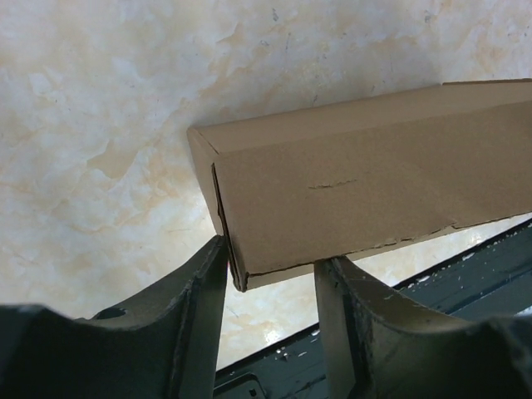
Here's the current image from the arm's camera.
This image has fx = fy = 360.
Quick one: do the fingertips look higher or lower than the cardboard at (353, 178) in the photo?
lower
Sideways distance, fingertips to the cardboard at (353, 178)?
34 millimetres right
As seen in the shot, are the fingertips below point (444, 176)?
yes
